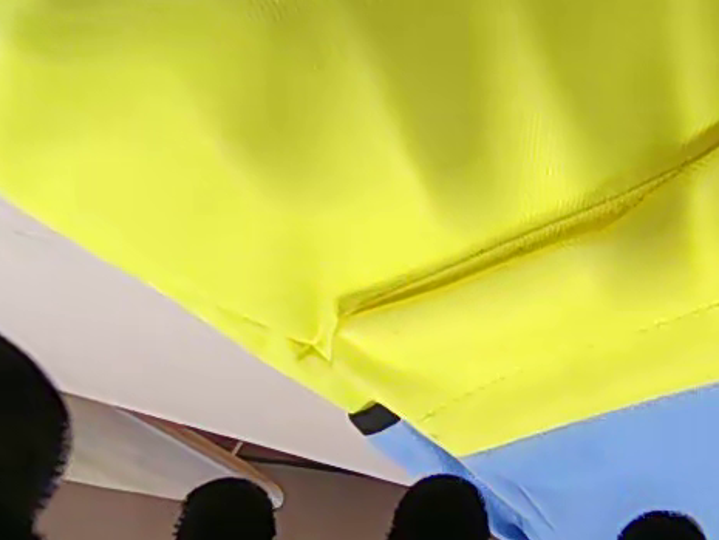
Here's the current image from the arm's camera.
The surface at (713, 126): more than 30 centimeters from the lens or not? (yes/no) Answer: no
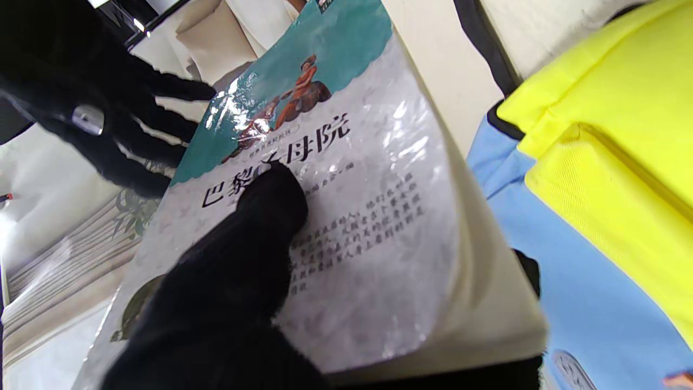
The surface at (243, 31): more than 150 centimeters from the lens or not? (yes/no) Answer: no
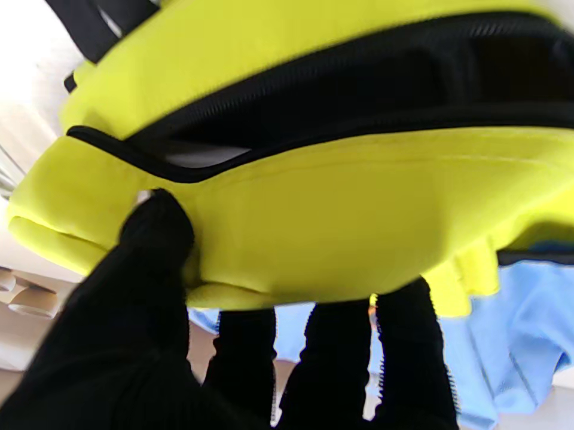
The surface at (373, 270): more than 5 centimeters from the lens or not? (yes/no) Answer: yes
